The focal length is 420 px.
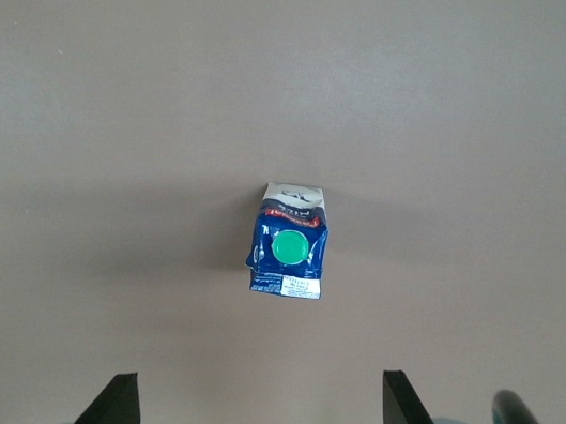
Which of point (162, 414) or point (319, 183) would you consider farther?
point (162, 414)

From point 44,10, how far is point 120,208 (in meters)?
0.27

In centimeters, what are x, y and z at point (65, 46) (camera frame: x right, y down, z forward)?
(-28.5, -21.6, 55.0)

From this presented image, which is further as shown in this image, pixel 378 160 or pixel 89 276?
pixel 89 276

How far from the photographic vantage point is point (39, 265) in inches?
23.97

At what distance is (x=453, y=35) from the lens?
0.54 m

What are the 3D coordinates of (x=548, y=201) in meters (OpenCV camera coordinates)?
(0.376, -0.014, 0.579)

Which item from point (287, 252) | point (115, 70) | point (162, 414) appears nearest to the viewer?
point (287, 252)

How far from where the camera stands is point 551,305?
60.9cm

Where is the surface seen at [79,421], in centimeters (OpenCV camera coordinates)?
(-5.8, 6.0, 11.5)

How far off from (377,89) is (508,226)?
0.27m

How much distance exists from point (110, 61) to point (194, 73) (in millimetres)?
111

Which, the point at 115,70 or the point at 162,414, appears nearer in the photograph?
the point at 115,70

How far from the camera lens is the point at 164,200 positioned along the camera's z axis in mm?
588

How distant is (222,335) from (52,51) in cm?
45.7

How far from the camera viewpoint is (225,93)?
559mm

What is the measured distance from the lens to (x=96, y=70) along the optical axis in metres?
0.56

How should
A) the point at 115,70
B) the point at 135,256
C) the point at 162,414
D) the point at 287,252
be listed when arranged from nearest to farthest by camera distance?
the point at 287,252 → the point at 115,70 → the point at 135,256 → the point at 162,414

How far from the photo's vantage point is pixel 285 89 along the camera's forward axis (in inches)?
21.89

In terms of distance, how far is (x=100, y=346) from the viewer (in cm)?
63.3

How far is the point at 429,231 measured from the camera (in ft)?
1.94

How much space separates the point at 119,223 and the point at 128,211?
2.3cm

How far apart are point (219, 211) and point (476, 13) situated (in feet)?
1.40
